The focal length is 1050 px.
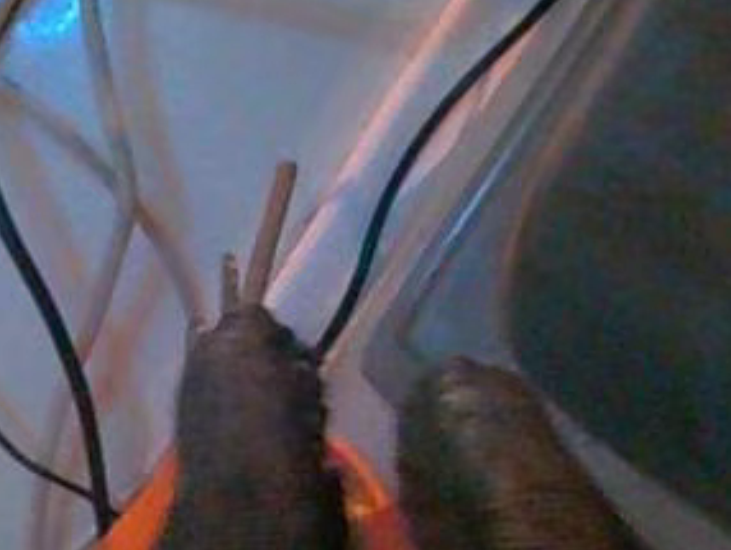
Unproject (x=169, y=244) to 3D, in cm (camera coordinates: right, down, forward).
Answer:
(-8.5, -1.2, 44.5)

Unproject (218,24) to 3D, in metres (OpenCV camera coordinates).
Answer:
(-0.062, -0.103, 0.434)

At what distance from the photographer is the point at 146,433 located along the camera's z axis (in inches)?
18.00

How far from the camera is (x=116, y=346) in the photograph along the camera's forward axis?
447 mm

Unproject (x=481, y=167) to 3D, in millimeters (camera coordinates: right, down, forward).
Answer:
(44, -40, 410)

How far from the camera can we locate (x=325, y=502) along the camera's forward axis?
0.251ft

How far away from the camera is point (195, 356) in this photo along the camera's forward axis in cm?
9.9

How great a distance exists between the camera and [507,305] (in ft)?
1.12

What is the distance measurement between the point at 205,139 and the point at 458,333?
0.15 meters

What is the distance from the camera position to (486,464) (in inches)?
3.13

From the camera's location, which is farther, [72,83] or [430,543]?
[72,83]

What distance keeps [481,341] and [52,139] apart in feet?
0.68

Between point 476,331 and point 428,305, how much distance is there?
0.04 meters

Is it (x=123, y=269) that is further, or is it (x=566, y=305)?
(x=123, y=269)

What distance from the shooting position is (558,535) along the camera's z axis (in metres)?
0.07

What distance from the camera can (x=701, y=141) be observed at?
37.9 centimetres

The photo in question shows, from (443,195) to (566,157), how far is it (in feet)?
0.26

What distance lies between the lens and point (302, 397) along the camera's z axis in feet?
0.29

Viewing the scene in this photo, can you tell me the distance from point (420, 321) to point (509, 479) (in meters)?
0.31

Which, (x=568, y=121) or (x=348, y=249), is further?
(x=348, y=249)

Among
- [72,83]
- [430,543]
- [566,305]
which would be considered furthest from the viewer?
[72,83]

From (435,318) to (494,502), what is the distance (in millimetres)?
302

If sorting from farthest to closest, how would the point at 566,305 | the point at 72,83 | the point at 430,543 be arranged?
the point at 72,83 → the point at 566,305 → the point at 430,543
